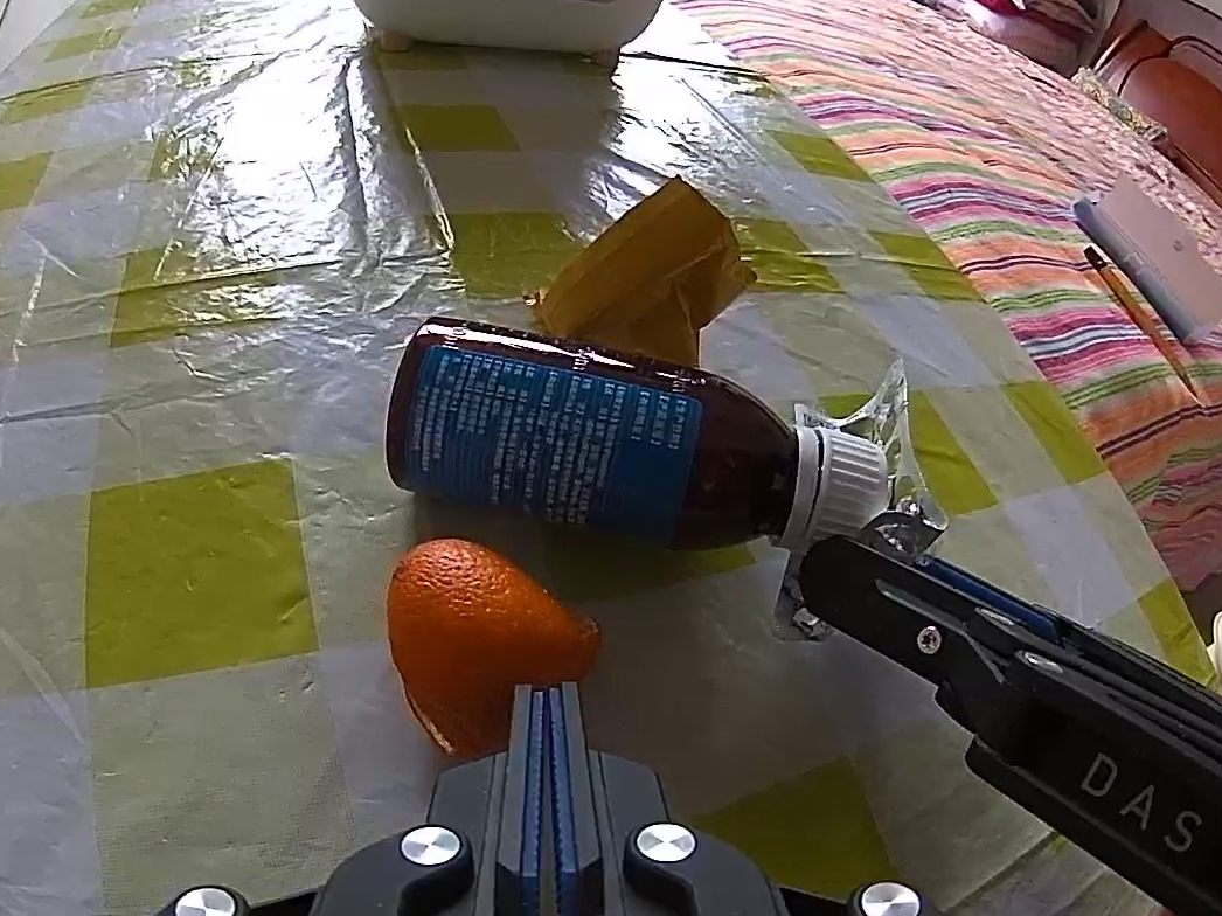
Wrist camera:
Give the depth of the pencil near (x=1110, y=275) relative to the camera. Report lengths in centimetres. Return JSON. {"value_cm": 37.4}
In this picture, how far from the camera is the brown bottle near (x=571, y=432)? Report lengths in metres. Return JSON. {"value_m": 0.148}
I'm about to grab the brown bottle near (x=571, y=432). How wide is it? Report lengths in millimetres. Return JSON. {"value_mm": 40}
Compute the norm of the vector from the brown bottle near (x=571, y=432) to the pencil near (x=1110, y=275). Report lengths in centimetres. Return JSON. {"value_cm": 48.9}
